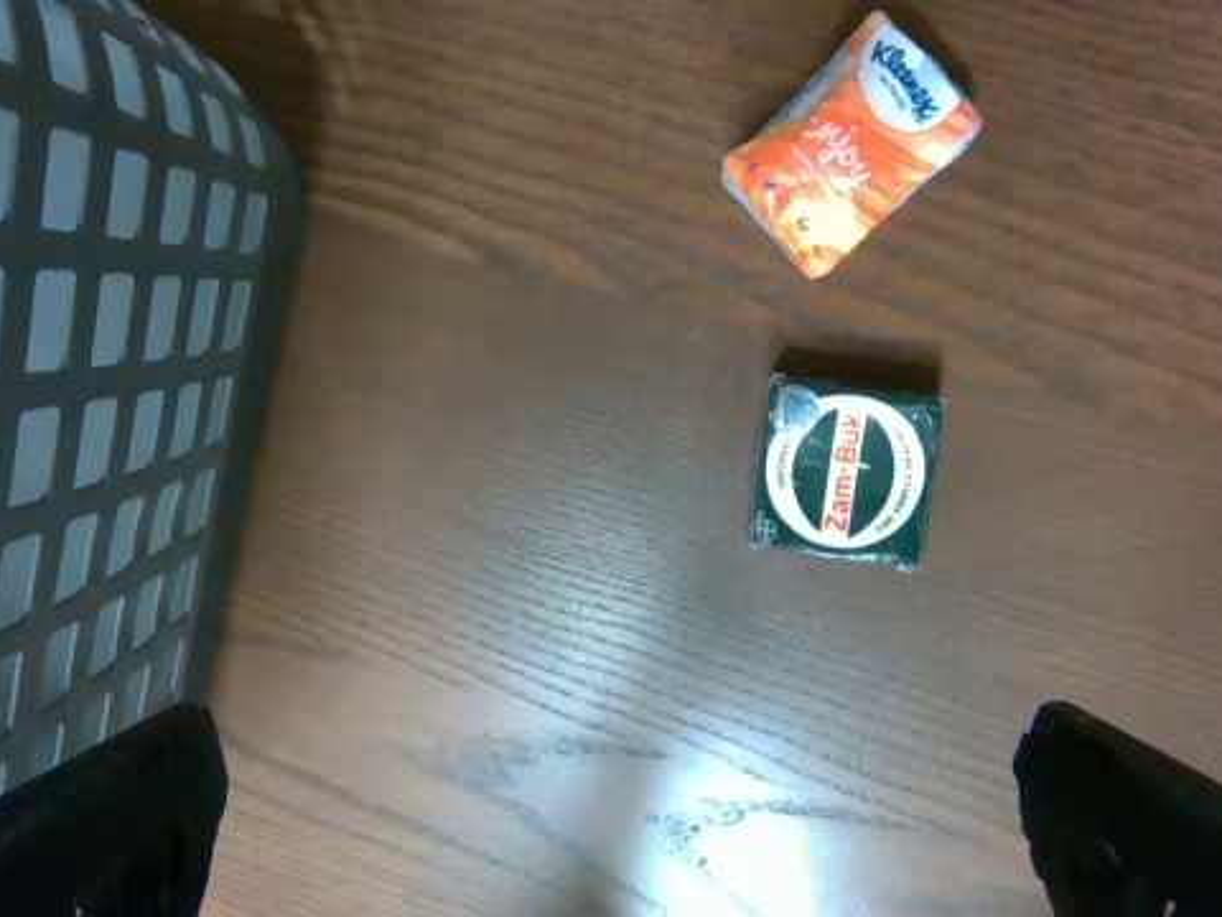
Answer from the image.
How wide should I open the fingers to get around the orange Kleenex tissue pack at (854,146)? I need it in centimeters. Leave out the unit. 5.1
What is the true length of the orange Kleenex tissue pack at (854,146), not its size in pixels? I need it in centimeters. Leave out the unit. 7.6
Guess how far the small green Zam-Buk box at (849,469) is from the lens. I need it in centimeters. Leave out the unit. 29.6
Can you tell how far the orange Kleenex tissue pack at (854,146) is from the camera? I need it in centimeters. Leave out the unit. 27.1
